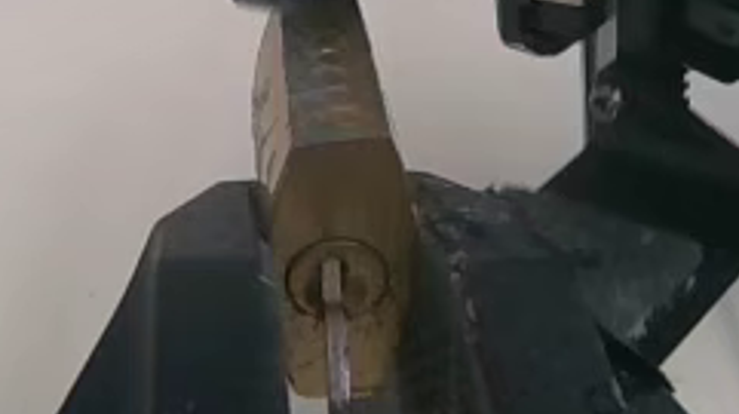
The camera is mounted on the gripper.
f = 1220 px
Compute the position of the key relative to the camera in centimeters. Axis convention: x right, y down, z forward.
[0.9, 2.1, 9.2]
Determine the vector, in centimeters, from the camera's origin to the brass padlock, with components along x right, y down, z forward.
[0.8, 0.4, 9.0]
